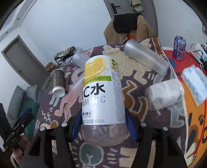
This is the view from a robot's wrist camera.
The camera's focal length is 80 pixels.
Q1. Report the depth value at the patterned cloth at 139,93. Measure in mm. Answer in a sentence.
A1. The patterned cloth at 139,93 appears at a camera distance of 232 mm.

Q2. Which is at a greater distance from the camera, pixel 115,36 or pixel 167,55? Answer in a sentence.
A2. Between pixel 115,36 and pixel 167,55, the greater distance from the camera belongs to pixel 115,36.

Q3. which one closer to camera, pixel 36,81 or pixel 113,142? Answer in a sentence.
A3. Comparing how far pixel 36,81 and pixel 113,142 are from the camera, the nearer is pixel 113,142.

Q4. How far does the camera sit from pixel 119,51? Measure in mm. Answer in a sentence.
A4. Looking through the camera, pixel 119,51 is about 373 mm away.

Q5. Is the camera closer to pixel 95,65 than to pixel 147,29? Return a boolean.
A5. true

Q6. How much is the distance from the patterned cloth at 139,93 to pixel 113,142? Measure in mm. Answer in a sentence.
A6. The patterned cloth at 139,93 and pixel 113,142 sit about 191 mm from each other.

